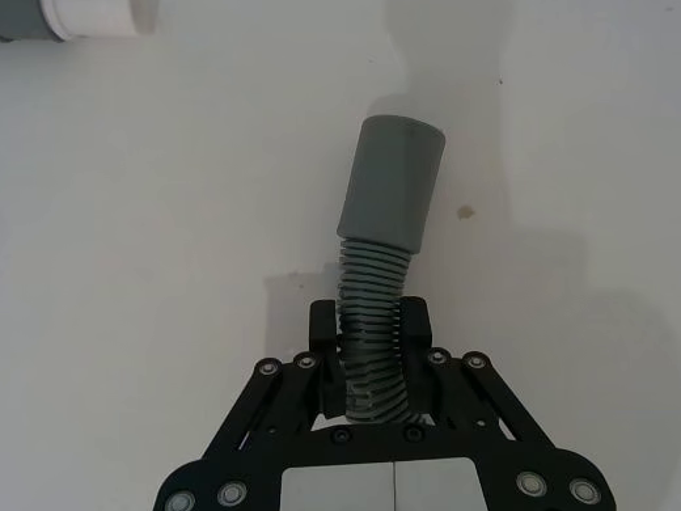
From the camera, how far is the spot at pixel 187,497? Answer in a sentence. The photo places the spot at pixel 187,497 at a depth of 10 cm.
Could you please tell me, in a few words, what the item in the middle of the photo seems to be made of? It seems to be plastic.
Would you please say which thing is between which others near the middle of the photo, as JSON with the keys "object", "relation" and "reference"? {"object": "ribbed tube", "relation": "between", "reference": "gripper jaws"}
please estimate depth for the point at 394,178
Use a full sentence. The camera's distance to the point at 394,178 comes out to 17 cm.
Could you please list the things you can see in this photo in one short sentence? There is a black gripper, a grey-green ribbed tube with a smooth end, and part of a grey and white cylindrical item on a pale surface.
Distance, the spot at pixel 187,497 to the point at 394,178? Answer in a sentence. The point at 394,178 lies at a distance from the spot at pixel 187,497 of about 11 cm.
